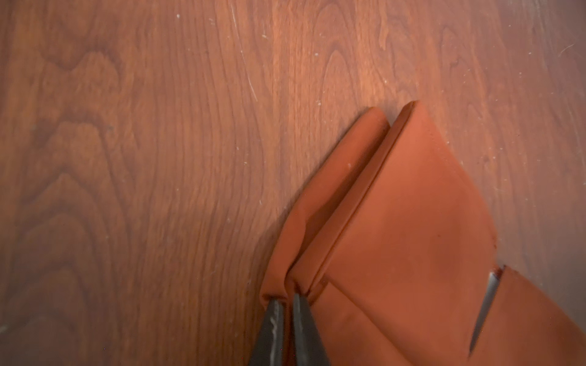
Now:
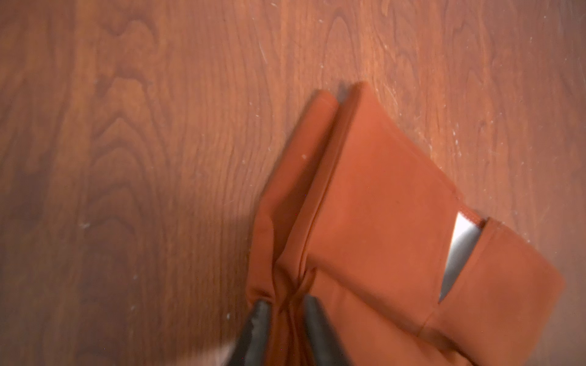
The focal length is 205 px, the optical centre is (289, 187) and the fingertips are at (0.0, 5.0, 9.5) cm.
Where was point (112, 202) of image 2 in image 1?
[45, 289]
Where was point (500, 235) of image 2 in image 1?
[518, 287]
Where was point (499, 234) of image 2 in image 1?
[517, 285]
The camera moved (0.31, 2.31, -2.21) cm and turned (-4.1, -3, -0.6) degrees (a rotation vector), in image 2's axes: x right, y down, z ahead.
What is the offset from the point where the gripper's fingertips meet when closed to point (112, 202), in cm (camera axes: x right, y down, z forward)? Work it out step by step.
Same point in image 1: (45, 289)
Lens distortion: small
Without the rotation = (45, 289) rotated by (4.1, 3, 0.6) degrees = (75, 264)
Parallax in y = 264 - 202 = 62 px
Pixels from centre = 264 - 187 = 77 px
Depth = (focal length · move down - pixels from centre · move ahead) / parallax = (205 · 2.31 - 77 · (-2.21)) / 62 = (473.55 - (-170.17)) / 62 = 643.72 / 62 = 10.4 cm
Right of the camera = (x - centre x) · depth / focal length = (112 - 289) · 10.4 / 205 = -9.0 cm
Down from the camera = (y - centre y) · depth / focal length = (202 - 187) · 10.4 / 205 = 0.8 cm
Offset = (right, down, depth) - fingertips = (-9.0, 0.8, 10.4) - (0.0, 5.0, 9.5) = (-9.0, -4.2, 0.9) cm
Between the fingers? no
